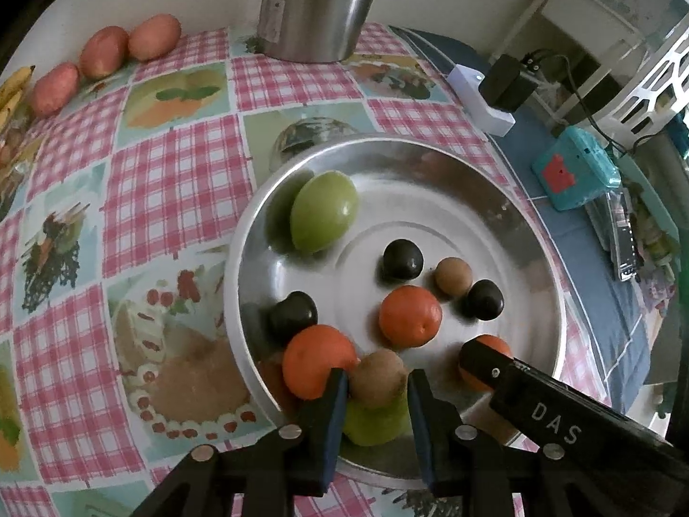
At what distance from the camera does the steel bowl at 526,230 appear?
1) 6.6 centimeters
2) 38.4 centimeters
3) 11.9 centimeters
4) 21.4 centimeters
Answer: 4
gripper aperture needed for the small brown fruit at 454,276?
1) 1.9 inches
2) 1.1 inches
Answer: 2
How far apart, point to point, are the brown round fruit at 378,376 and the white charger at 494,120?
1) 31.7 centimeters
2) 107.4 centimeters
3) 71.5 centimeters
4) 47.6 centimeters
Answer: 1
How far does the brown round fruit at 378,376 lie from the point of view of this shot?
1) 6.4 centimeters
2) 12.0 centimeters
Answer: 2
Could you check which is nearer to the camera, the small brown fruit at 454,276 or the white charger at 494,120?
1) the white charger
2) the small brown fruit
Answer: 2
